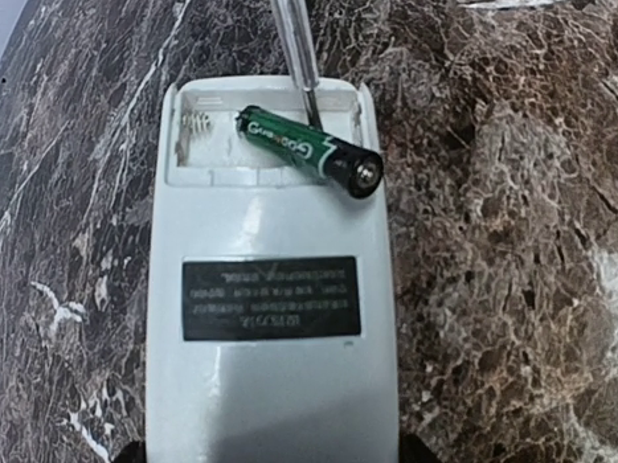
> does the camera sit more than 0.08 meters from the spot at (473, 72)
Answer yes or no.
Yes
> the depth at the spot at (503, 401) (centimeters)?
10 centimeters
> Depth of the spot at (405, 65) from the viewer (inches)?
5 inches
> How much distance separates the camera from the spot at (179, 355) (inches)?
3 inches
